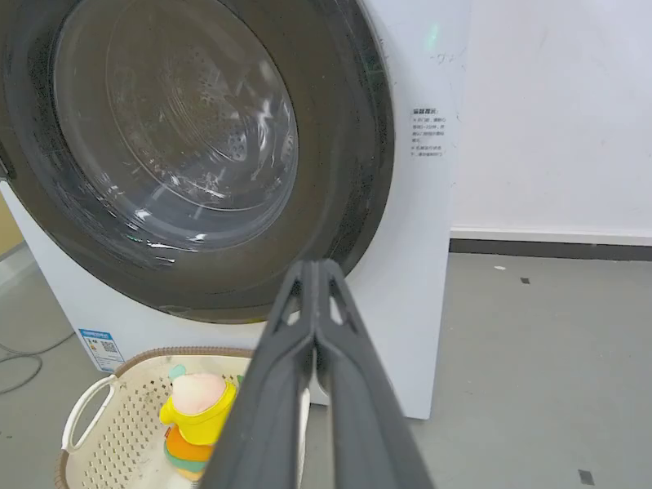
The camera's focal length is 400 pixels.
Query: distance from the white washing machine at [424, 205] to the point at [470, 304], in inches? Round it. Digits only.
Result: 21
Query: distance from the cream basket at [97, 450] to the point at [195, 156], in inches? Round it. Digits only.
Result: 16
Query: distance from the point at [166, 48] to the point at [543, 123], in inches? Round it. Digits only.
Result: 29
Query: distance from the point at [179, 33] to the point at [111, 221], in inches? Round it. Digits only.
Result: 10
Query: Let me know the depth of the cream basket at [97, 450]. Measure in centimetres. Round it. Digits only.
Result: 52
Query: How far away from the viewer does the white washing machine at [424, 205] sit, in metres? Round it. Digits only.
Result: 0.42
